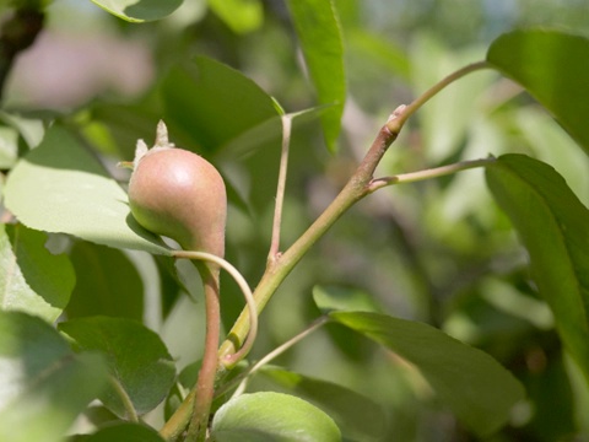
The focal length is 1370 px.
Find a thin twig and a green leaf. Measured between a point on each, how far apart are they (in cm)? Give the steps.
Thin twig: at (280, 189), depth ≈ 30.0 cm
Green leaf: at (446, 368), depth ≈ 31.1 cm
Gap in the image plane ≈ 5.6 cm
Depth gap = 31.1 - 30.0 = 1.1 cm
Straight-line distance = √(gap in the image plane² + depth gap²) = √(5.6² + 1.1²) = 5.7 cm
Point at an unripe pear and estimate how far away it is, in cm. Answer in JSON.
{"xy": [178, 195], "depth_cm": 27.5}
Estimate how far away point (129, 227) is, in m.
0.283
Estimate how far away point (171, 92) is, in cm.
36.2
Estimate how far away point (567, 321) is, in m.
0.317
